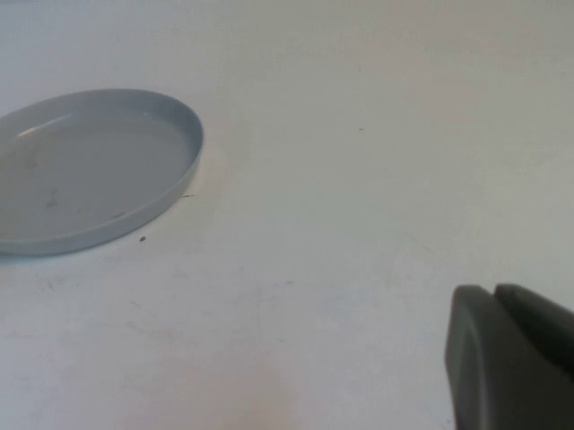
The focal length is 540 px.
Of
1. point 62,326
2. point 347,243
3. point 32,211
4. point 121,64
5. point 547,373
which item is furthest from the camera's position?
point 121,64

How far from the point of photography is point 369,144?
422 mm

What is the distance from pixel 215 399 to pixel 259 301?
6.4 centimetres

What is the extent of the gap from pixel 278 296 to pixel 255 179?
0.387 ft

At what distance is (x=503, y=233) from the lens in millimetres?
336

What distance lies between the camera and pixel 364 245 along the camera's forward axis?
13.20 inches

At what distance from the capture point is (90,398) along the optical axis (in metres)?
0.266

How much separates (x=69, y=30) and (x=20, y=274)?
432 mm

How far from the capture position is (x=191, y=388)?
26.6 cm

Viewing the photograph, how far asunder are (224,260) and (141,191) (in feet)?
0.324

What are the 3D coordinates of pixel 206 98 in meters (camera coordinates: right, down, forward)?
(-0.072, -0.119, 0.503)

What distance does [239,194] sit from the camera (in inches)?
15.12

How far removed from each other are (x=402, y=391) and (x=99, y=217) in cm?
23.0

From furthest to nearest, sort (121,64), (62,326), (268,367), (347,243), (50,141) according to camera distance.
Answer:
1. (121,64)
2. (50,141)
3. (347,243)
4. (62,326)
5. (268,367)

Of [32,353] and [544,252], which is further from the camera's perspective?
[544,252]

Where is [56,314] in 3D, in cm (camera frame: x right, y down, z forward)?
(-12.9, 5.0, 30.9)

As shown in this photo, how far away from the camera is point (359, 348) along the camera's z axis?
0.277 meters

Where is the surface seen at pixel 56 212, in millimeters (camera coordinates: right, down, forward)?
(-158, -10, 379)

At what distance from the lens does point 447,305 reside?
29.5cm

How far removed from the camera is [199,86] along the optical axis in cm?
52.2

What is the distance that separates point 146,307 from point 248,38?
393 mm

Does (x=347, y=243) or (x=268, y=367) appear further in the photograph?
(x=347, y=243)

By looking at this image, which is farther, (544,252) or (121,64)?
(121,64)
